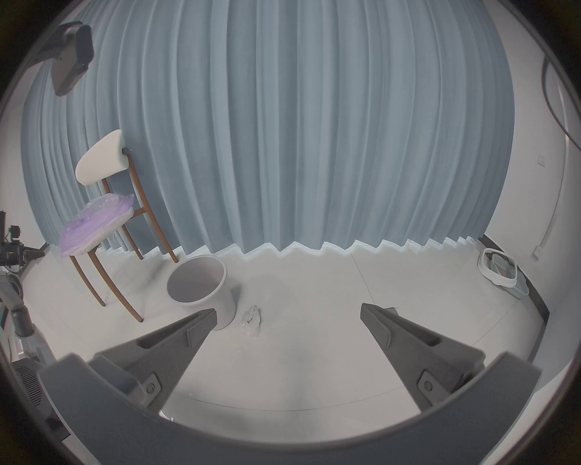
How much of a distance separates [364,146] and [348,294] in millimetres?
667

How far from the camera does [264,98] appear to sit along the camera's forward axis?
0.521 m

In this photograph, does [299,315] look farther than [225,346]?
Yes

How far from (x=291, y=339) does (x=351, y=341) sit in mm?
224

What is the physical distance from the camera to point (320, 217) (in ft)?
2.652

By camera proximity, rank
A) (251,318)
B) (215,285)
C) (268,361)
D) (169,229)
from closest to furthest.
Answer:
(268,361) < (251,318) < (215,285) < (169,229)

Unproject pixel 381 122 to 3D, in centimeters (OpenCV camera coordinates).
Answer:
(39.2, -47.8, 52.3)

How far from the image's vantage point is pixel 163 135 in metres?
0.524

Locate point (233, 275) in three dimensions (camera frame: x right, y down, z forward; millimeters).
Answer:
(-299, 217, 785)

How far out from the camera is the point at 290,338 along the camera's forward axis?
52.2 centimetres

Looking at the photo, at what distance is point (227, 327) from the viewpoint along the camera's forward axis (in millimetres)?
545

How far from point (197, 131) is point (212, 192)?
0.990 feet

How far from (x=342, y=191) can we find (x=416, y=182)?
1.352 ft

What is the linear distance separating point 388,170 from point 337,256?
0.538 m

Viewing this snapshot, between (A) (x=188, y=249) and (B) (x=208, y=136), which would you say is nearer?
(B) (x=208, y=136)

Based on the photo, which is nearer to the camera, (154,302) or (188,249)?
(154,302)

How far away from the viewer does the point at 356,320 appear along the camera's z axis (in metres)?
0.565

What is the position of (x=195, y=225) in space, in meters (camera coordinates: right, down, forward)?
(-0.564, -0.052, 0.845)

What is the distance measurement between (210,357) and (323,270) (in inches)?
25.74

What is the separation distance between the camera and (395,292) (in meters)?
0.656

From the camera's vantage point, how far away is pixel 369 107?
0.485 metres

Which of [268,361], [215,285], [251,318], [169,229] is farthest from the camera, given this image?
[169,229]

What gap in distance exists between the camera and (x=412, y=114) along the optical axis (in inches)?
18.62
